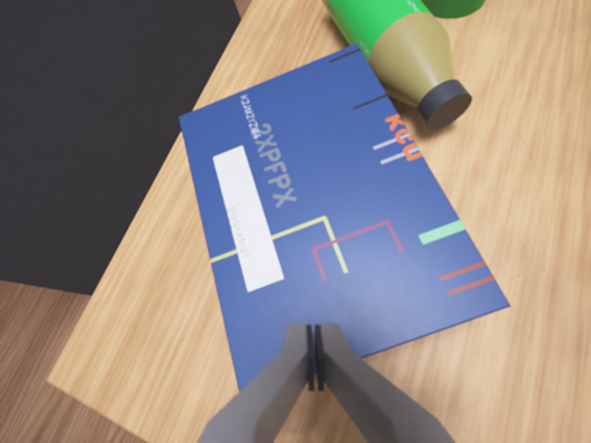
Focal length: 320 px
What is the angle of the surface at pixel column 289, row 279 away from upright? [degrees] 90
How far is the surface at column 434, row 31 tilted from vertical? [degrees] 58
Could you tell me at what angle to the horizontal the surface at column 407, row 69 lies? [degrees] 47
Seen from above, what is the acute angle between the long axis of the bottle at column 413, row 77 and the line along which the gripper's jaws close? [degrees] 70
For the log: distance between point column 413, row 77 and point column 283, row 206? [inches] 5
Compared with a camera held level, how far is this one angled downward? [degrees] 67
